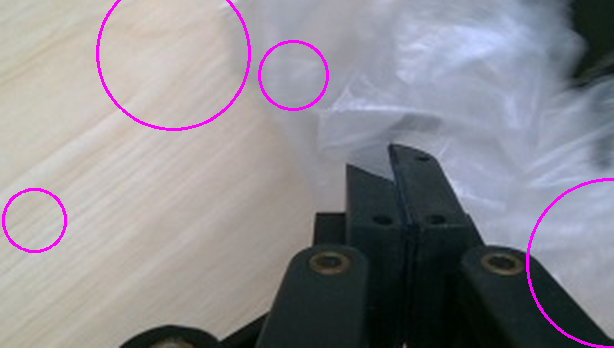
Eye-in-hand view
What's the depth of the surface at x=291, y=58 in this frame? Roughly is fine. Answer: 0.15 m
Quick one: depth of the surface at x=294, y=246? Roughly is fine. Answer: 0.14 m
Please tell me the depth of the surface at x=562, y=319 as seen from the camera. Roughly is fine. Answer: 0.06 m
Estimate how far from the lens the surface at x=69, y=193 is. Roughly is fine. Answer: 0.15 m
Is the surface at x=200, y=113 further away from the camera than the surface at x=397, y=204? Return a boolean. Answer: True
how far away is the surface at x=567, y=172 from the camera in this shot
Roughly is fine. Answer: 0.14 m
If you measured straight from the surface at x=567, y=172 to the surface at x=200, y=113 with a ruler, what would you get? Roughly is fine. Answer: 0.11 m
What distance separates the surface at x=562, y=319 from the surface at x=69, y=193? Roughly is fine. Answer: 0.13 m
